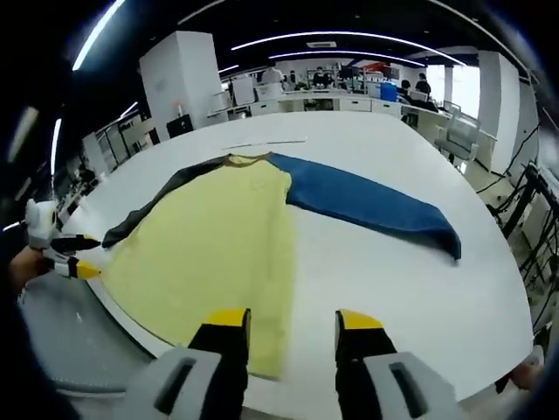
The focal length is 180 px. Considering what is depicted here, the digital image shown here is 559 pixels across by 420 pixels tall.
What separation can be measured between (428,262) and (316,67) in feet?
20.401

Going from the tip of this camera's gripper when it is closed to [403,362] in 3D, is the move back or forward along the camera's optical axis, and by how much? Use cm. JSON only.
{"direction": "back", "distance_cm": 8.2}

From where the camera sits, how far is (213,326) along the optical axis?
0.080 metres

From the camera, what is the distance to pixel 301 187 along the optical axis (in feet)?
1.018

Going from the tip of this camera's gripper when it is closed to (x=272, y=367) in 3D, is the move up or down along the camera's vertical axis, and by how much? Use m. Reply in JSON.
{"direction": "down", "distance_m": 0.071}

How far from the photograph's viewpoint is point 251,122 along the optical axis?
81.7 cm

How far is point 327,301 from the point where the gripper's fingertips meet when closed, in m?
0.052

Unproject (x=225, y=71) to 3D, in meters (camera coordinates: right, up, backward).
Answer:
(-1.971, 4.791, -4.060)

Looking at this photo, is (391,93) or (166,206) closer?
(166,206)

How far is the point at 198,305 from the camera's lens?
0.176 metres

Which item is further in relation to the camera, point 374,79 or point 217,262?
point 374,79

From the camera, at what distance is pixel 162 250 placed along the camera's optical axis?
24.3 centimetres

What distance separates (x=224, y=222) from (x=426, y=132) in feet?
11.166

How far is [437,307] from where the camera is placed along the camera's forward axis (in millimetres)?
131

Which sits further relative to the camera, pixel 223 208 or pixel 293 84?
pixel 293 84

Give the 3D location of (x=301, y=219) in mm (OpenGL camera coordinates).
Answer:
(19, 6, -256)

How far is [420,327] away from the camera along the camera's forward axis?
0.124 m

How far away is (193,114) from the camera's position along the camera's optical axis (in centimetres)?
211.3

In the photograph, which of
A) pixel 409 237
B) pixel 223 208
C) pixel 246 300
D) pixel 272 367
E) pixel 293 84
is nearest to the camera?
pixel 272 367

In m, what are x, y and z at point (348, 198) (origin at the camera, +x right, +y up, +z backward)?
(0.095, 0.040, -0.277)

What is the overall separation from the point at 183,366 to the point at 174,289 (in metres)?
0.184

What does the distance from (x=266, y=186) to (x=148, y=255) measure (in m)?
0.240

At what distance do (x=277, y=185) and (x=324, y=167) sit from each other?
0.354 ft

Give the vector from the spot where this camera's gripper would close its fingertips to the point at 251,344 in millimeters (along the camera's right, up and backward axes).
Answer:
(-46, -57, -16)

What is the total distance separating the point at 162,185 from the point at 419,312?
2.071 feet

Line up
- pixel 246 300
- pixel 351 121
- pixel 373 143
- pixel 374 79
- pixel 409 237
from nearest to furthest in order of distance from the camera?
pixel 246 300
pixel 409 237
pixel 373 143
pixel 351 121
pixel 374 79

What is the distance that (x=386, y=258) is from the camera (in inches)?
7.42
